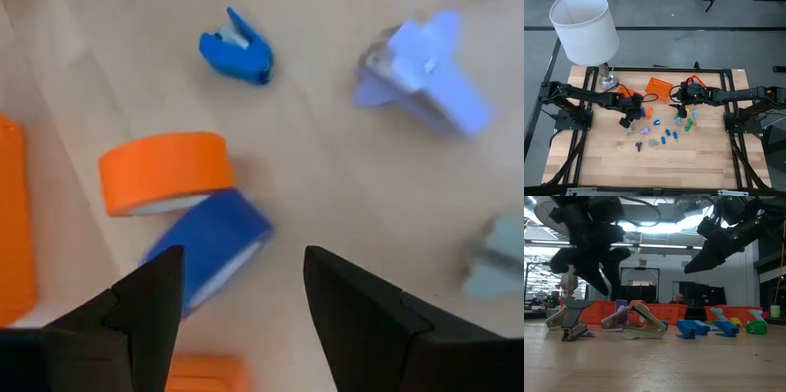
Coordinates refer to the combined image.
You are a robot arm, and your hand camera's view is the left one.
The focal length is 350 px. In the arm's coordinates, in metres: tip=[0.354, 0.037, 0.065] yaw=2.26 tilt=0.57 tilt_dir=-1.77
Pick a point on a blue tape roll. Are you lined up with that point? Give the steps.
Blue tape roll: at (207, 249)
Where the gripper would land: (286, 248)
Offset right in the picture ≈ -0.019 m
Offset up in the picture ≈ 0.002 m
Picture right, in the arm's axes = (cos(yaw), sin(yaw)) = (cos(2.26), sin(2.26)) = (-0.636, 0.772)
Picture up, in the arm's axes = (-sin(yaw), cos(yaw)) = (-0.772, -0.636)
Move = offset right × picture right + offset up × picture up = -0.019 × (-0.636, 0.772) + 0.002 × (-0.772, -0.636) = (0.011, -0.016) m
Goal = tip + move = (0.354, 0.037) + (0.011, -0.016) = (0.365, 0.021) m
Distance to move = √(0.011² + (-0.016)²) = 0.019 m
Lined up (within 0.02 m)? 0.019 < 0.02, so yes
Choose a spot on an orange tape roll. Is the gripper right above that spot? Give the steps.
Orange tape roll: at (165, 185)
Where the gripper would land: (286, 248)
Offset right in the picture ≈ -0.035 m
Offset up in the picture ≈ 0.026 m
Picture right, in the arm's axes = (cos(yaw), sin(yaw)) = (cos(2.26), sin(2.26)) = (-0.636, 0.772)
Picture up, in the arm's axes = (-sin(yaw), cos(yaw)) = (-0.772, -0.636)
Move = offset right × picture right + offset up × picture up = -0.035 × (-0.636, 0.772) + 0.026 × (-0.772, -0.636) = (0.002, -0.044) m
Goal = tip + move = (0.354, 0.037) + (0.002, -0.044) = (0.356, -0.007) m
Distance to move = √(0.002² + (-0.044)²) = 0.044 m
Lined up (within 0.02 m)? 0.044 ≥ 0.02, so no
